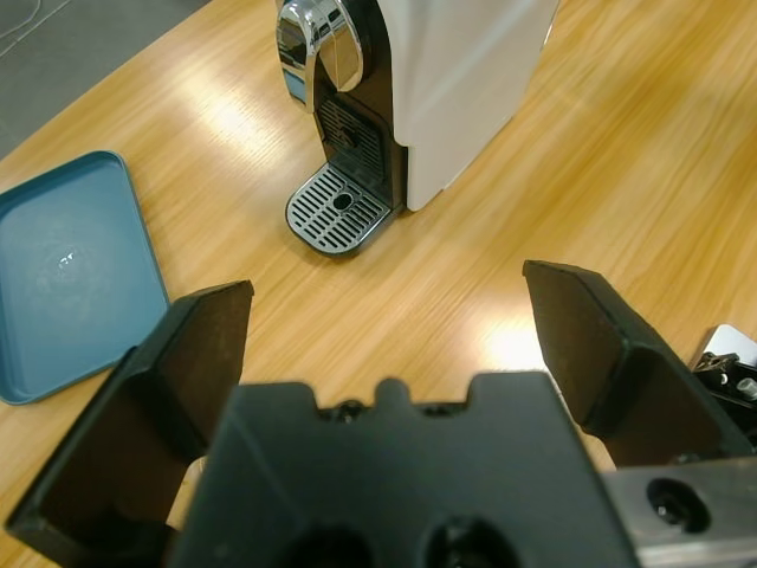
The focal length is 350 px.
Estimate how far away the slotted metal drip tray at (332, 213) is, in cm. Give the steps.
Actual size ~ 7.5 cm
Edges: (310, 245), (358, 185)
Apparent size = sqrt((358 - 310)**2 + (245 - 185)**2) = 77 px
Distance from the camera = focal length * actual size / apparent size = 350 * 7.5 / 77 = 34.1 cm
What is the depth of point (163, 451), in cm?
8.0
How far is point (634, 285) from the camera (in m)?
0.320
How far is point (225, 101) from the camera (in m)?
0.404
